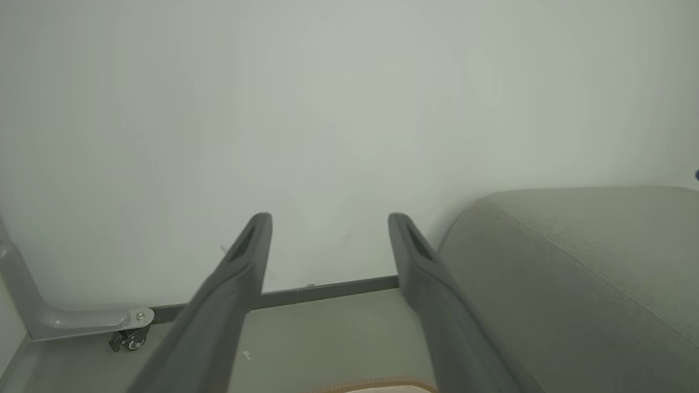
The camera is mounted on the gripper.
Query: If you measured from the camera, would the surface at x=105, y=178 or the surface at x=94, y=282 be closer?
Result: The surface at x=105, y=178
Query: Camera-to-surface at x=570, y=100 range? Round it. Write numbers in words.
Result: Seventy-one centimetres
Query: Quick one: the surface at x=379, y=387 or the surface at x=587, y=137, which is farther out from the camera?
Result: The surface at x=587, y=137
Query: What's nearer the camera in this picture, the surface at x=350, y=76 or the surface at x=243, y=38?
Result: The surface at x=243, y=38
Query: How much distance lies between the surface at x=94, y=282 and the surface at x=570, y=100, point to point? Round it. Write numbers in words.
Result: One hundred eleven centimetres
